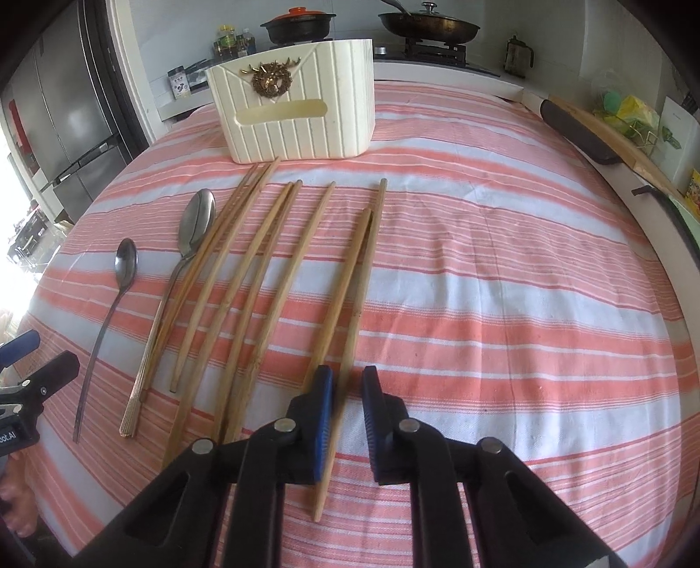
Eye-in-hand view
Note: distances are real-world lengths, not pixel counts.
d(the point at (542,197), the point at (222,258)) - 29.4 cm
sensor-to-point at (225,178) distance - 24.6 cm
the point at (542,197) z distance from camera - 19.9 cm
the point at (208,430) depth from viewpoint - 11.4 cm
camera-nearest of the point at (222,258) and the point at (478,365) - the point at (478,365)
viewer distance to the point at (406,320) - 14.3 cm
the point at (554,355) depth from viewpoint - 12.0 cm
